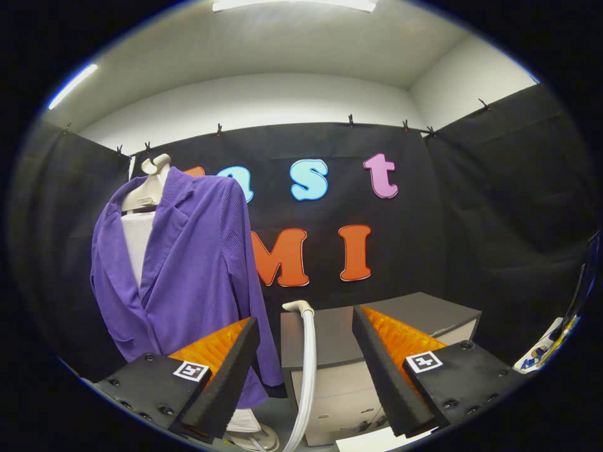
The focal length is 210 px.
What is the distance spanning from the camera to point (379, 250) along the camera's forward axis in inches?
40.12

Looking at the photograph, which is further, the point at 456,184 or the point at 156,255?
the point at 456,184

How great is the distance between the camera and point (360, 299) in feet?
3.239

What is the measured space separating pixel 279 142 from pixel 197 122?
939mm

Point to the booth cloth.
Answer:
(494,206)

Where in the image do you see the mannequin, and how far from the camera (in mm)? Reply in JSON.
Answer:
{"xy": [139, 242], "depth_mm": 330}

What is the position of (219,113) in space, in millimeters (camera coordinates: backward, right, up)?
(-1415, -705, 1123)

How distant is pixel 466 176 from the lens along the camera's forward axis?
90.8 cm

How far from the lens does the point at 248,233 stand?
390 mm

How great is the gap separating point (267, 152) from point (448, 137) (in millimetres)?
1192

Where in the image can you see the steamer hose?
(307, 364)

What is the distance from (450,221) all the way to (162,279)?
140.1 cm

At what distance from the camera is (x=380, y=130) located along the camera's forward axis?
114.2 centimetres

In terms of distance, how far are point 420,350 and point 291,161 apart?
111.6 centimetres

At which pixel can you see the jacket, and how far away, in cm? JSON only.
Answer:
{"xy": [192, 276], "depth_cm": 32.0}

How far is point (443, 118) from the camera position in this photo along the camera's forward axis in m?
1.386

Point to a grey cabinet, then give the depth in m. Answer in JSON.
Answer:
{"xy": [337, 370], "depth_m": 0.310}

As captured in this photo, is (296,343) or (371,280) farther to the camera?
(371,280)

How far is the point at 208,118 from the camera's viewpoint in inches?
54.86

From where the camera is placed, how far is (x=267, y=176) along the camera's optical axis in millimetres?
1052

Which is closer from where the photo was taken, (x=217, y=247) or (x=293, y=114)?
(x=217, y=247)

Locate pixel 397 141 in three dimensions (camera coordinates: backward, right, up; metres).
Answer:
(-1.126, 0.616, 0.637)
